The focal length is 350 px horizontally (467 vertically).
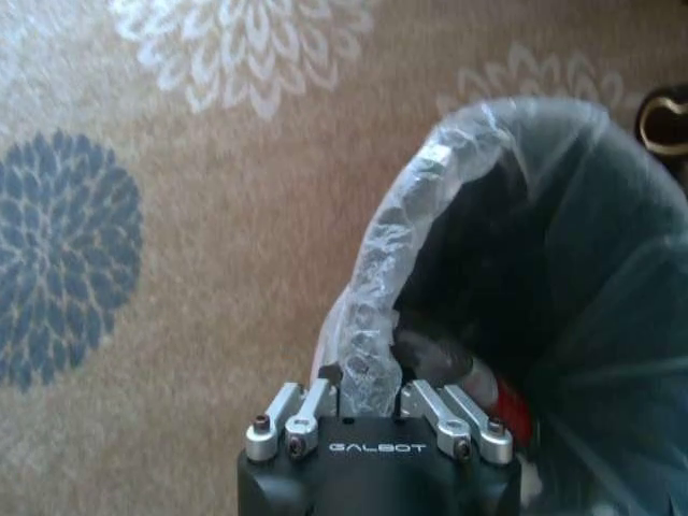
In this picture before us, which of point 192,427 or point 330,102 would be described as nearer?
point 192,427

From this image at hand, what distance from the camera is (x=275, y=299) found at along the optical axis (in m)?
0.49

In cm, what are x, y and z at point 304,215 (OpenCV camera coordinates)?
(-6.5, -5.1, 50.8)

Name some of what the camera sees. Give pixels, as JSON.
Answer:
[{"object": "red label", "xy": [513, 413]}]

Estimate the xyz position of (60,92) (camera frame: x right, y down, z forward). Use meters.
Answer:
(-0.468, -0.207, 0.562)

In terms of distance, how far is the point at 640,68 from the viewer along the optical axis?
20.69 inches

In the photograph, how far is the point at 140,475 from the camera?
0.47 meters

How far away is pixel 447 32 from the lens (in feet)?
1.75

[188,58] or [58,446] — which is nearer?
[58,446]

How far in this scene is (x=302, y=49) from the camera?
1.828 ft

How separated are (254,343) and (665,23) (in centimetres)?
72.9

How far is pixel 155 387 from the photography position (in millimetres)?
484

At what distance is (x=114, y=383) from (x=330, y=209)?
0.36 metres

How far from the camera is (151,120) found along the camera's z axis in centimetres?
54.0

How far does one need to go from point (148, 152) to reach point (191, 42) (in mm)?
157

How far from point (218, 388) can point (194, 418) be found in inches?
1.75

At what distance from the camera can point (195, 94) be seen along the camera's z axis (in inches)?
21.65
